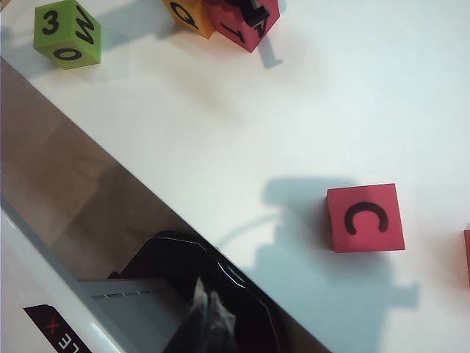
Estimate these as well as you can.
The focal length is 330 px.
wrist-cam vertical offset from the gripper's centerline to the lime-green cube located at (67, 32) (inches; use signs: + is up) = 1
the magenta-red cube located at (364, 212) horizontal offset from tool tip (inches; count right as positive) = 4
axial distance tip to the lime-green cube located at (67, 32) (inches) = 13
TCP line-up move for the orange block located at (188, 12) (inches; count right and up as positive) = (-2, 2)
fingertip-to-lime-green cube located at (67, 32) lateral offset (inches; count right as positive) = -7
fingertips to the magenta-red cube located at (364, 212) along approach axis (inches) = 6
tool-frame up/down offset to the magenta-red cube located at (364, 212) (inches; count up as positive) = -3
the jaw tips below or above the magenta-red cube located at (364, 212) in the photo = below
